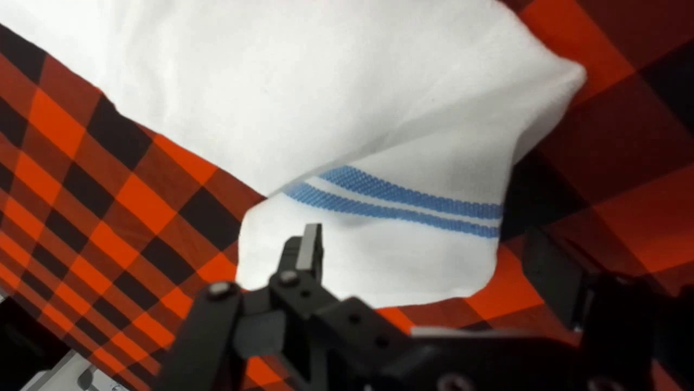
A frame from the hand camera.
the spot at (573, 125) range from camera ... 6 inches
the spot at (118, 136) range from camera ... 10 inches
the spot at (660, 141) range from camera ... 5 inches
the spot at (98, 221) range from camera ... 12 inches
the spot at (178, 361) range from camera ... 3 inches
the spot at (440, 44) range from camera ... 6 inches
